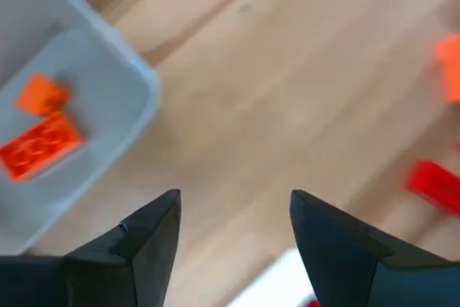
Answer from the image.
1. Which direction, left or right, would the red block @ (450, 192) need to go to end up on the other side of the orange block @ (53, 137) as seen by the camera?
Left.
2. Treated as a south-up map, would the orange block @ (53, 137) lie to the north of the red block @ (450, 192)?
No.
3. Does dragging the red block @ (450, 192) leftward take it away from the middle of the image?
No.
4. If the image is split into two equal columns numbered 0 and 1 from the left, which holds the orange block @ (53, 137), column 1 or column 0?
Column 0.
